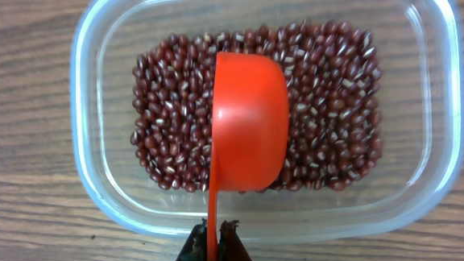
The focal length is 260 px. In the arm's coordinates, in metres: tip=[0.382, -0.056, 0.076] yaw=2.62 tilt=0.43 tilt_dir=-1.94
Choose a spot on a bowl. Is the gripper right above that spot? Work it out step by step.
Bowl: pixel (414, 26)
Spot straight below the gripper: (228, 194)
Error right in the picture ≈ 0.120 m
Error up in the picture ≈ 0.112 m
Picture right, in the arm's axes = (cos(yaw), sin(yaw)) = (cos(2.62), sin(2.62)) = (-0.867, 0.498)
Picture up, in the arm's axes = (-sin(yaw), cos(yaw)) = (-0.498, -0.867)
Move = error right × picture right + error up × picture up = 0.120 × (-0.867, 0.498) + 0.112 × (-0.498, -0.867) = (-0.160, -0.037) m
New position = tip + move = (0.382, -0.056) + (-0.160, -0.037) = (0.222, -0.093) m
Length of the move = √((-0.160)² + (-0.037)²) = 0.164 m
Lined up (within 0.02 m)? 0.164 ≥ 0.02, so no
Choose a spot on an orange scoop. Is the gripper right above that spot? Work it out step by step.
Orange scoop: pixel (250, 113)
Spot straight below the gripper: (228, 194)
Error right in the picture ≈ 0.010 m
Error up in the picture ≈ 0.045 m
Picture right, in the arm's axes = (cos(yaw), sin(yaw)) = (cos(2.62), sin(2.62)) = (-0.867, 0.498)
Picture up, in the arm's axes = (-sin(yaw), cos(yaw)) = (-0.498, -0.867)
Move = error right × picture right + error up × picture up = 0.010 × (-0.867, 0.498) + 0.045 × (-0.498, -0.867) = (-0.031, -0.034) m
New position = tip + move = (0.382, -0.056) + (-0.031, -0.034) = (0.351, -0.090) m
Length of the move = √((-0.031)² + (-0.034)²) = 0.046 m
Lined up (within 0.02 m)? 0.046 ≥ 0.02, so no
